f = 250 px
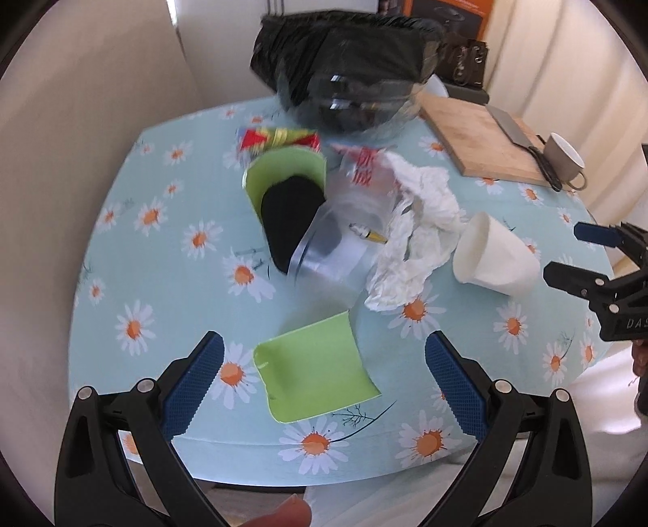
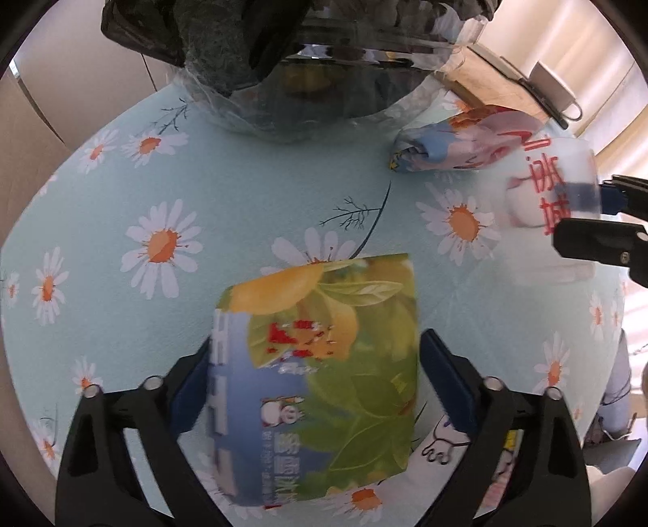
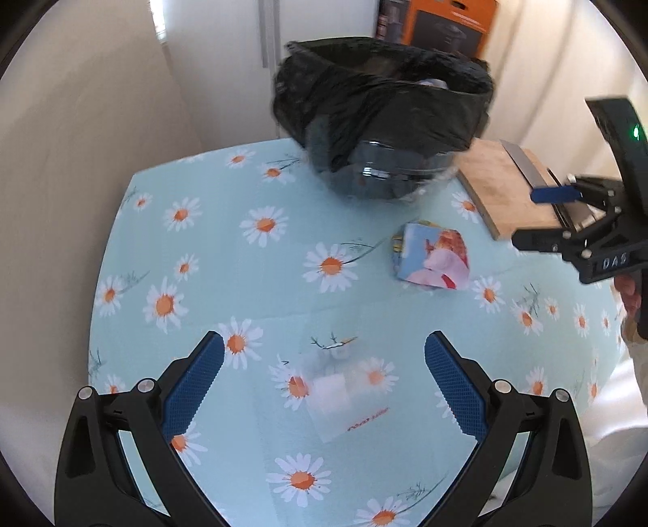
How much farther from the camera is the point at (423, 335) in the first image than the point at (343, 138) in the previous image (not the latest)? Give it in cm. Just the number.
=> 5.9
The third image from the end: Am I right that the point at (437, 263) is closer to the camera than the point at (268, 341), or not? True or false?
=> False.
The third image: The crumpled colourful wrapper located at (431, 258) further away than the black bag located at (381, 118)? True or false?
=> True.
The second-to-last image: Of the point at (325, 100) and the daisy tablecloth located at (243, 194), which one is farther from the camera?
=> daisy tablecloth located at (243, 194)
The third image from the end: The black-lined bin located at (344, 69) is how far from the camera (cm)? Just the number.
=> 20.8
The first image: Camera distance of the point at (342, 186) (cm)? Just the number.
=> 22.7
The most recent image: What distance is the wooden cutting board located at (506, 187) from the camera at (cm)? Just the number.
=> 35.3
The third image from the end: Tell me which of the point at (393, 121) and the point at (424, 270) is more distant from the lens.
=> point at (393, 121)
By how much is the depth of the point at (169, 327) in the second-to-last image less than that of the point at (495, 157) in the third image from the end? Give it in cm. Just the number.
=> 21.4
